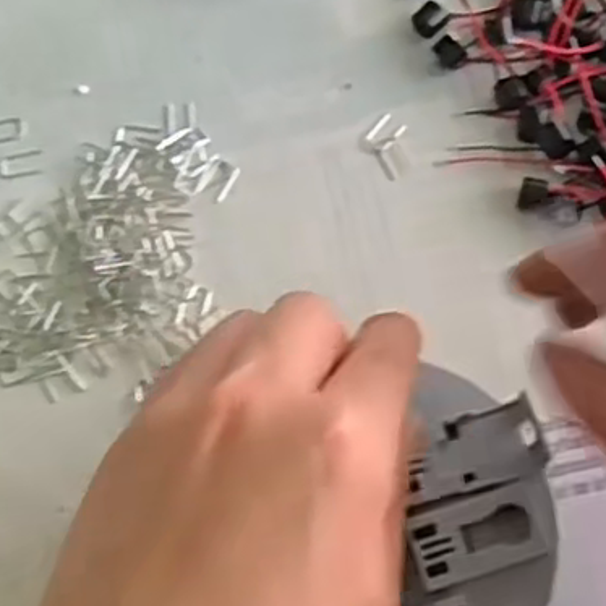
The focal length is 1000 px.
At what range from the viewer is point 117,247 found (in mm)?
344

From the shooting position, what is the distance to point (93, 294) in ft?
1.119

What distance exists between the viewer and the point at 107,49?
378mm

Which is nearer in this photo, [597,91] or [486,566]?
[486,566]

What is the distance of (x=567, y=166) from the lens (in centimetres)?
34.5

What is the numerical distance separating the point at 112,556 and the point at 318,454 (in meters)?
0.050

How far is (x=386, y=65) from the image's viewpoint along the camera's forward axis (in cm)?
37.1

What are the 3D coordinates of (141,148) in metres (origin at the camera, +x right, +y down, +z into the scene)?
(-0.058, -0.056, 0.361)

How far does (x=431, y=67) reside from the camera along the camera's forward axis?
37.0 cm

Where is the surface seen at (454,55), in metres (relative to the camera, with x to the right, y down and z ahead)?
(0.056, -0.092, 0.365)

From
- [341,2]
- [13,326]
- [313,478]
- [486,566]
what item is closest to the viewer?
[313,478]

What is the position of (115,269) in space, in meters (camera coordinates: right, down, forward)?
(-0.063, -0.011, 0.342)

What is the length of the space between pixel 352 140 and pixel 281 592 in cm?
19.1

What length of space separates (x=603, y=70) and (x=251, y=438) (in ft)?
0.696

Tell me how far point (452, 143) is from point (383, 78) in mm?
37

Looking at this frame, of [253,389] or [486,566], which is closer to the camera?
[253,389]

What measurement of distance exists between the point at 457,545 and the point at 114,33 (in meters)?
0.225

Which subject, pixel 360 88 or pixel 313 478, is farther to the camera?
pixel 360 88

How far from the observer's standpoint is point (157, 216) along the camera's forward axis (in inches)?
13.80

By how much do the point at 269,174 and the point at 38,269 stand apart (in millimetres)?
87

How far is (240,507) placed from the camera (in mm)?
219

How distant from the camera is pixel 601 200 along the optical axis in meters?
0.340

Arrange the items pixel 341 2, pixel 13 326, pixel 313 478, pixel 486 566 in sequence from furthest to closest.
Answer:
1. pixel 341 2
2. pixel 13 326
3. pixel 486 566
4. pixel 313 478
